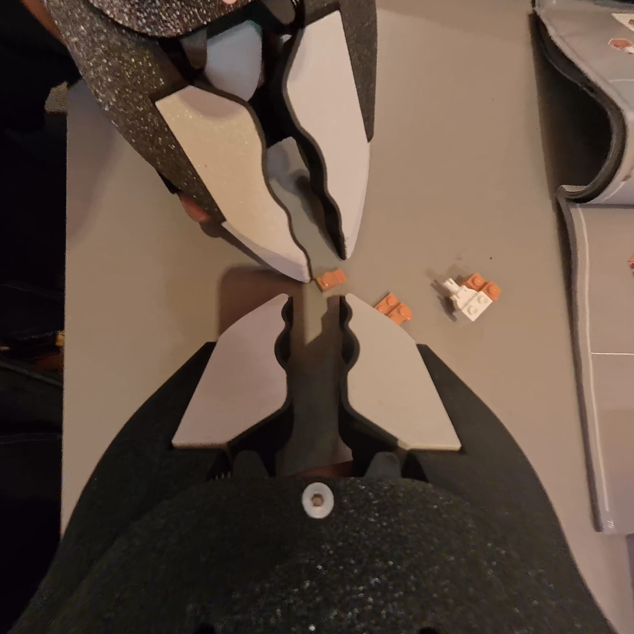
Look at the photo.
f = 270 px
the surface at column 35, row 248 depth from viewpoint (centimetres) ... 15.0
Distance (the surface at column 329, row 154, the surface at column 455, row 341) (centimetres) ... 11.8
depth separation the surface at column 194, row 349 to the surface at column 527, row 109 (centimetres) ... 2.9
the surface at column 455, row 341 camera depth (centimetres) ... 15.3
depth gap the surface at column 595, row 171 vs the surface at column 268, row 331 (centimetres) ... 7.2
sensor-to-surface at column 329, row 154 distance (centimetres) ... 10.9
the surface at column 527, row 109 → the surface at column 35, row 248 length (centimetres) ... 31.5
